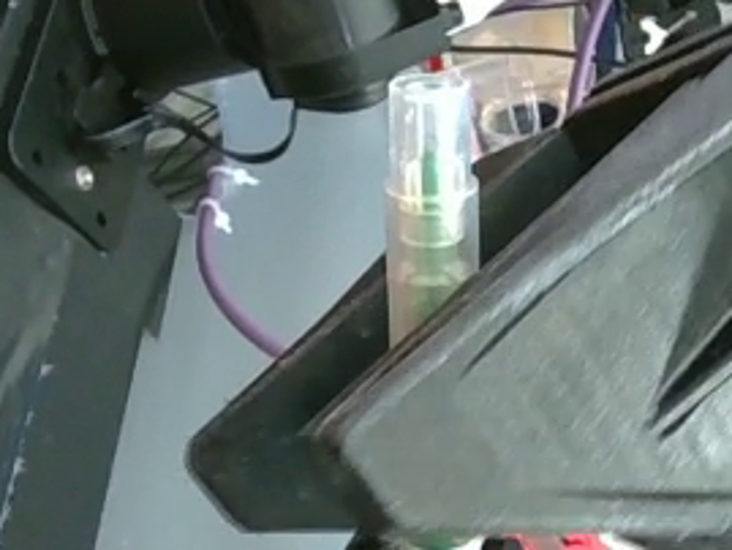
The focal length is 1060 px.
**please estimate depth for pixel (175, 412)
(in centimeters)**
49.4 centimeters.

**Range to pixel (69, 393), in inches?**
16.8 inches.

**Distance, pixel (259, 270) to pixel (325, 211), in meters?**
0.104 meters.

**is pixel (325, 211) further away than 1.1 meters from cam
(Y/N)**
N.

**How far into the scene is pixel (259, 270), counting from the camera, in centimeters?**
59.0 centimeters.

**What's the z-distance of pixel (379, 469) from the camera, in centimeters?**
9.6 centimeters.

